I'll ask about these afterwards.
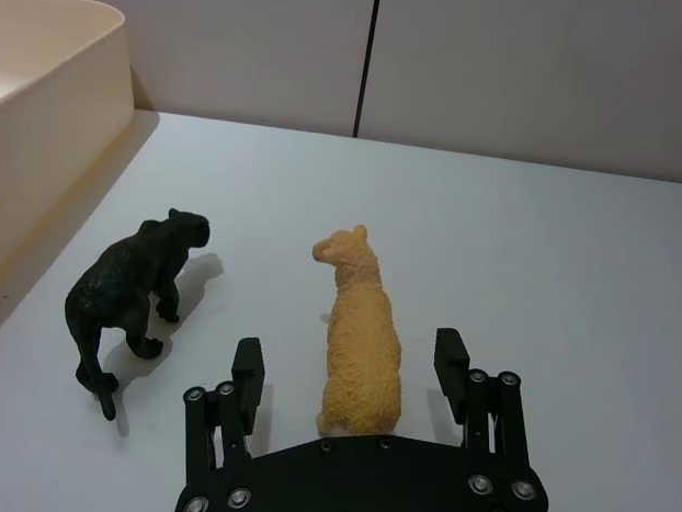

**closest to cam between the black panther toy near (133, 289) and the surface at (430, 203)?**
the black panther toy near (133, 289)

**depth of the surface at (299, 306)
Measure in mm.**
244 mm

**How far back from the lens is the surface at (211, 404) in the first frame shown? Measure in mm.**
147 mm

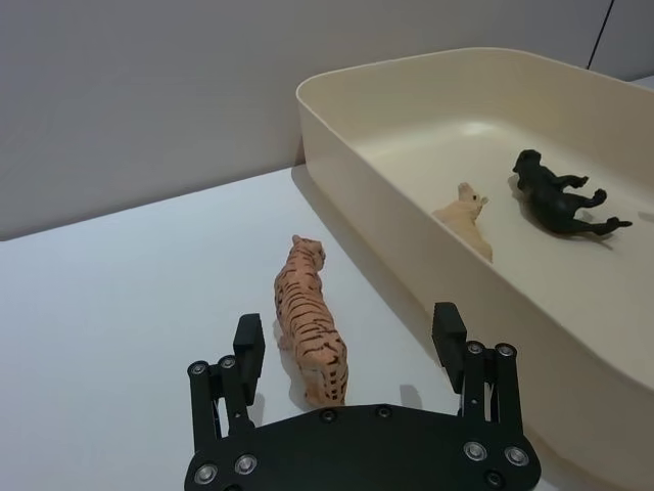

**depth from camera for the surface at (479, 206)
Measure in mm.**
310 mm

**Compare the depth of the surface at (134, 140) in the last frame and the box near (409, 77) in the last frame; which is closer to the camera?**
the surface at (134, 140) in the last frame

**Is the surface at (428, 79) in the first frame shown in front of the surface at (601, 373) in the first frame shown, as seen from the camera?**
no

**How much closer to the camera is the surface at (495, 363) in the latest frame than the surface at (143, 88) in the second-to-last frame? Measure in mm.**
231 mm

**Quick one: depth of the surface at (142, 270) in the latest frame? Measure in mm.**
258 mm

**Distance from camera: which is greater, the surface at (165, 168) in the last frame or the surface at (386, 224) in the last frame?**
the surface at (165, 168) in the last frame

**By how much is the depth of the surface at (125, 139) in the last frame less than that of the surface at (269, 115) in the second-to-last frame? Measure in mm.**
107 mm

